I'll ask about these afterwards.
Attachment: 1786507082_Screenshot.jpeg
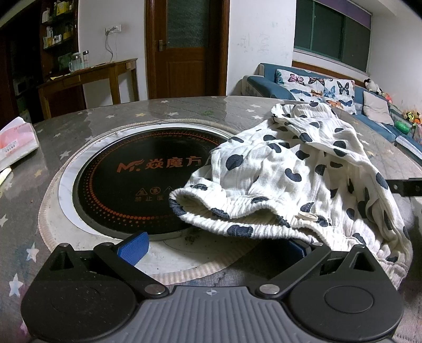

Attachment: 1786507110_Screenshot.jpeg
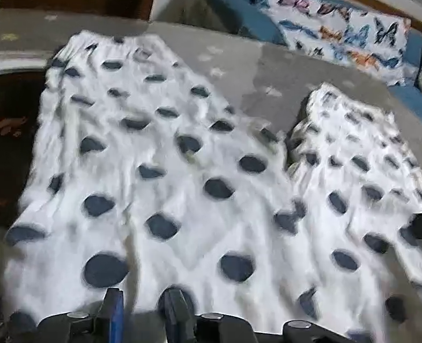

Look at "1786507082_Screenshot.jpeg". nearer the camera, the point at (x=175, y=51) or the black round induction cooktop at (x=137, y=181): The black round induction cooktop at (x=137, y=181).
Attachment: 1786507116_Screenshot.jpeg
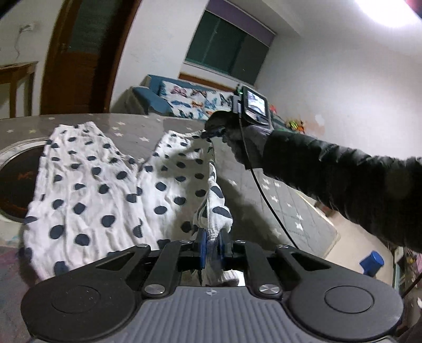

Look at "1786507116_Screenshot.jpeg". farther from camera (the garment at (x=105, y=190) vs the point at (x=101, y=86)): The point at (x=101, y=86).
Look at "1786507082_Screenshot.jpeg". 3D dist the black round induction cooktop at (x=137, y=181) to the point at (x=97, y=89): 231.1cm.
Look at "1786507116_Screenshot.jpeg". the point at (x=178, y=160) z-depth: 44.0cm.
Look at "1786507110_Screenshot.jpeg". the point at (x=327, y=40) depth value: 218.1cm.
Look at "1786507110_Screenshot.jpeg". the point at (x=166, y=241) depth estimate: 21.7cm.
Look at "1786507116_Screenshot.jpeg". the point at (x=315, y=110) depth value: 273.7cm.
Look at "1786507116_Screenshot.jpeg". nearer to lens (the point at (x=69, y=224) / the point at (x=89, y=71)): The point at (x=69, y=224).
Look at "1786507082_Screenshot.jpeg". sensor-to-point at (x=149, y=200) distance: 19.6cm.
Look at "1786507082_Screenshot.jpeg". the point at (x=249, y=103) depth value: 47.7cm.
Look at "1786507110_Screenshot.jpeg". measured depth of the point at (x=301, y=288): 21.6cm.
